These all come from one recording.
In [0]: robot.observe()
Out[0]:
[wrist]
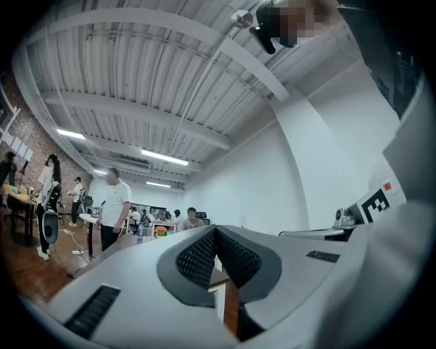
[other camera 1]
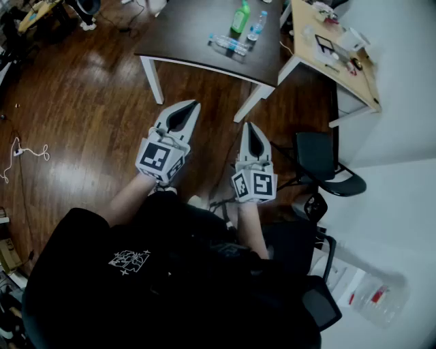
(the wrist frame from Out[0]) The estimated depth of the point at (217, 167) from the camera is 318cm.
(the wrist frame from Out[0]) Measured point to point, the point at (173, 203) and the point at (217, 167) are 379cm apart.
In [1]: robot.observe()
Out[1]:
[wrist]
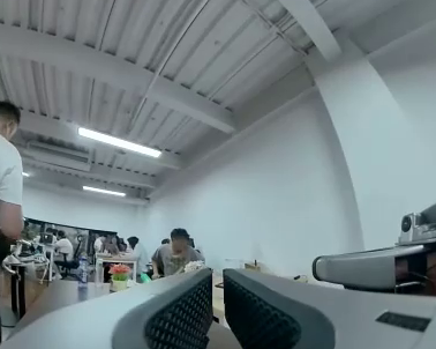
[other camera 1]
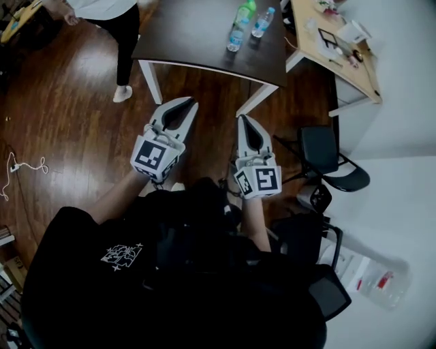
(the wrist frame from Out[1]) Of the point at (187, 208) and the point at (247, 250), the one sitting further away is the point at (187, 208).
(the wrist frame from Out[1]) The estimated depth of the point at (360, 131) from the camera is 115cm.
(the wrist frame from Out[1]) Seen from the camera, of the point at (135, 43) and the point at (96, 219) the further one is the point at (96, 219).
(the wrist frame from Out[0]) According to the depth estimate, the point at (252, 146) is 213cm from the camera.
